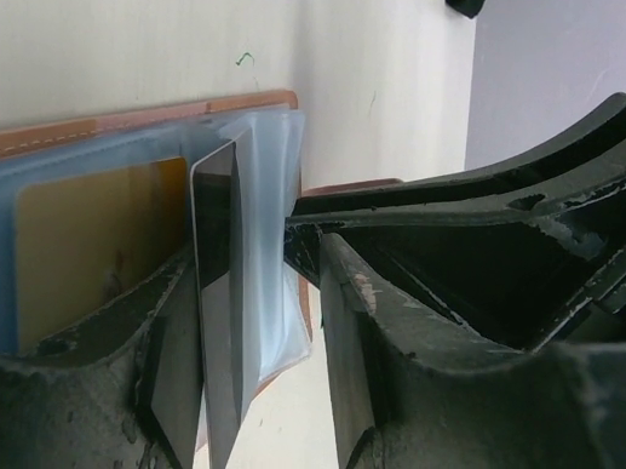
[INFO] left or right the gold credit card: Left
[INFO] depth to the gold credit card: 110 mm
